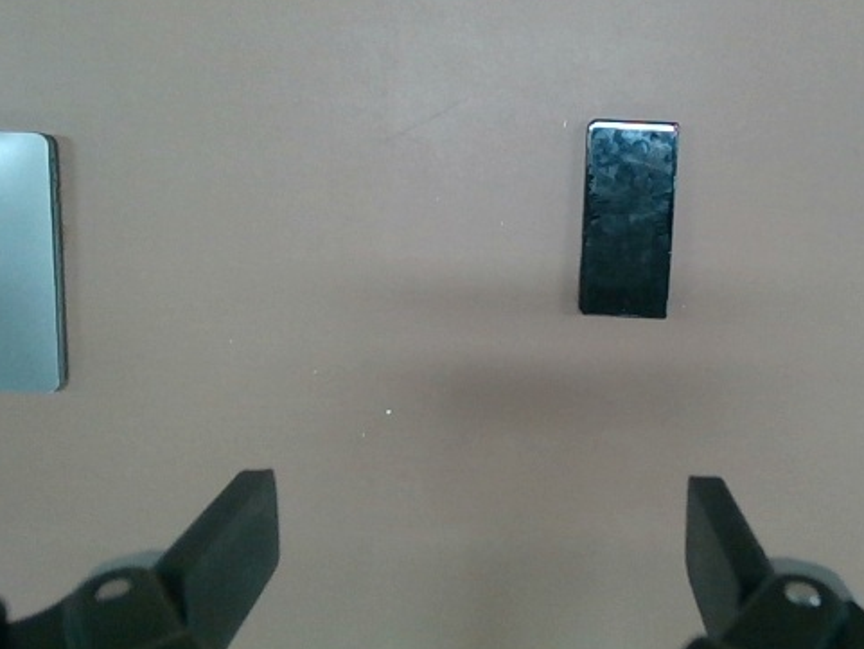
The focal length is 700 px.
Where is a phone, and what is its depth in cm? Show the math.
Pixel: (631, 155)
Edges: (624, 314), (633, 122)
Span in the image = √((633 - 624)² + (314 - 122)²) = 192 px
True span ≈ 15.5 cm
Depth = focal length × true span / span in the image = 700 × 15.5 / 192 = 56.5 cm
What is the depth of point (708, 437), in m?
0.58
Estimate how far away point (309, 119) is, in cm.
55.4
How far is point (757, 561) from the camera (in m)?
0.12
